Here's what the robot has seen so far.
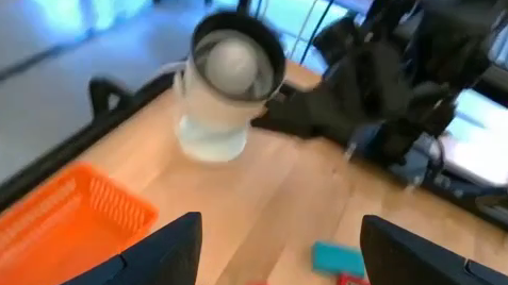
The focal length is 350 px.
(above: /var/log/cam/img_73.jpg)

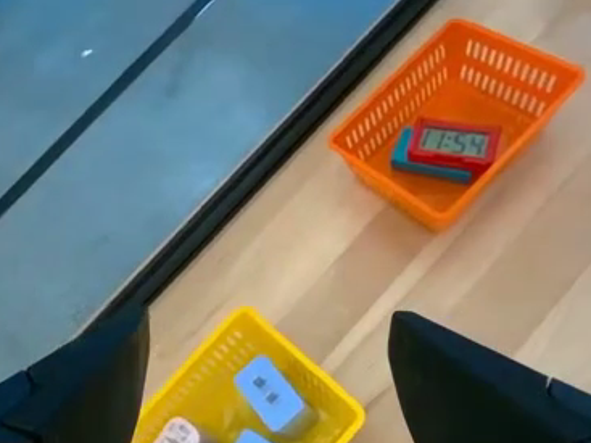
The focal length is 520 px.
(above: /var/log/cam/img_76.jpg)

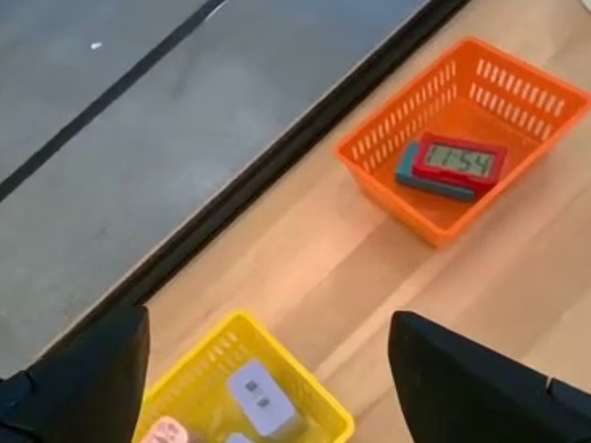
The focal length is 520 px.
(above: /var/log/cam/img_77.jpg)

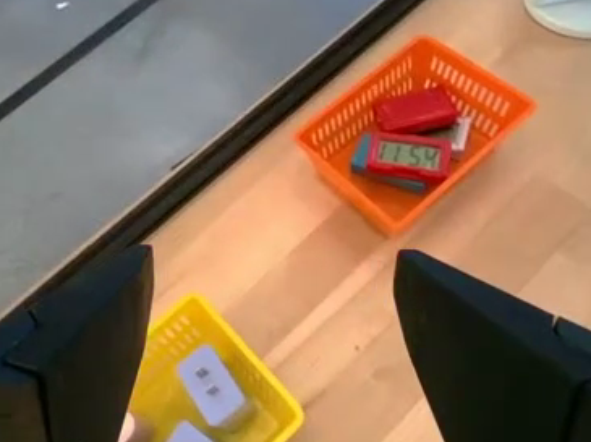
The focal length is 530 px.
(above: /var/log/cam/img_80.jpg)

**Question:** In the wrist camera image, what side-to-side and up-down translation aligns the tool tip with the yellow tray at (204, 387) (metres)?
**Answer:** 0.02m left and 0.18m down to line up with the yellow tray at (204, 387).

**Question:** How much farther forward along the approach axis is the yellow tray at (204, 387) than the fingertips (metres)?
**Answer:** About 0.17m.

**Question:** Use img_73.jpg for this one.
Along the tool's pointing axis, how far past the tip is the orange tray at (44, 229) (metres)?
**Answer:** 0.22m.

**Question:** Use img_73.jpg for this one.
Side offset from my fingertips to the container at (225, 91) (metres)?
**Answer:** 0.04m left or so.

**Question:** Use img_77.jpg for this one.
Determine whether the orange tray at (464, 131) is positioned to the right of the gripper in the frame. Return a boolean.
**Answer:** true

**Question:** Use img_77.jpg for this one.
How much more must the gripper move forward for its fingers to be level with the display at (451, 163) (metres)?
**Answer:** Estimated 0.30m.

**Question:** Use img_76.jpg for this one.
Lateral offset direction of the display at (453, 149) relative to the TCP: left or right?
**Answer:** The display at (453, 149)? right.

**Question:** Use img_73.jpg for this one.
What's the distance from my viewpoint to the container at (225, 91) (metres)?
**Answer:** It's 0.39m away.

